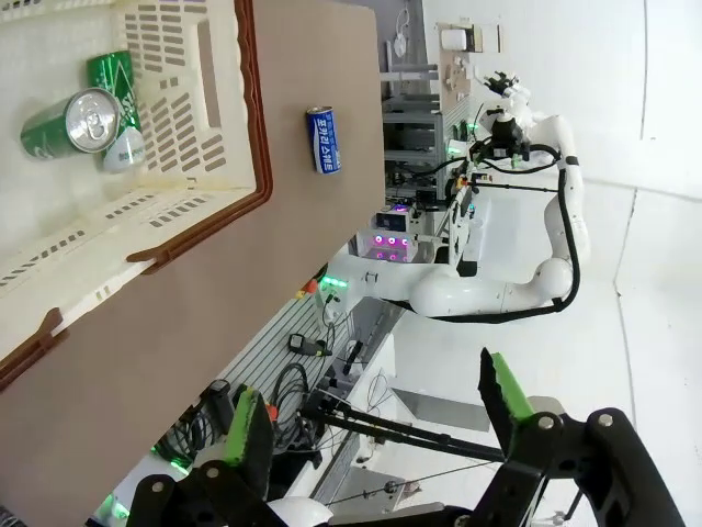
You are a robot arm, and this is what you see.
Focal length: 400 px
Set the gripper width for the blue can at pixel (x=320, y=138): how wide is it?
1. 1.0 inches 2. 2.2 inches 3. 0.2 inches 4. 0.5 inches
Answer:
2
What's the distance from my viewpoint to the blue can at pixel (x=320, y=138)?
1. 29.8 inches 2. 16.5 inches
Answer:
1
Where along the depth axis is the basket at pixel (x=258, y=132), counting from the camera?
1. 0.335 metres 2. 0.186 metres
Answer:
1
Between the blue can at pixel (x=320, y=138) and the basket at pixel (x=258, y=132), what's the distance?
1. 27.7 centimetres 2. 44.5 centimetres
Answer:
2
